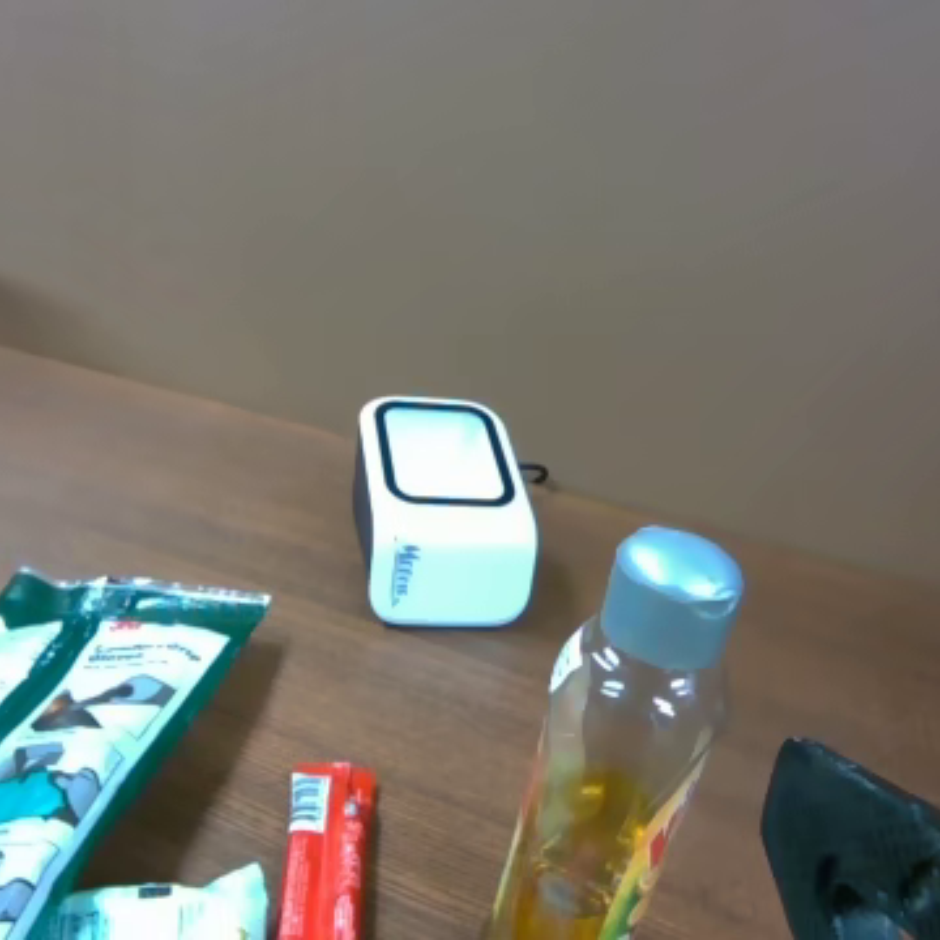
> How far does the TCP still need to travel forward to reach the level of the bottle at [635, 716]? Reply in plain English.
Close to 92 millimeters.
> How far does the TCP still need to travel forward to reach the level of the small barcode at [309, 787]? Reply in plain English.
Close to 175 millimeters.
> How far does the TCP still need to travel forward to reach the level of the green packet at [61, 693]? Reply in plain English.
Close to 200 millimeters.
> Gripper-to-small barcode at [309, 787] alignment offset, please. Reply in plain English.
20 millimeters to the left and 178 millimeters down, then it's aligned.
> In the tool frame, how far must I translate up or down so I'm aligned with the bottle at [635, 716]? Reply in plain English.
In the gripper's frame, the vertical correction needed to align with the bottle at [635, 716] is 71 millimeters down.
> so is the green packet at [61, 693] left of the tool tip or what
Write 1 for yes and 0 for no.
1
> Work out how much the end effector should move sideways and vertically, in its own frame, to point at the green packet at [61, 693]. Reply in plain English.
In the gripper's own frame, pointing the fingers straight at the green packet at [61, 693] calls for a shift of 121 millimeters to the left and 153 millimeters down.
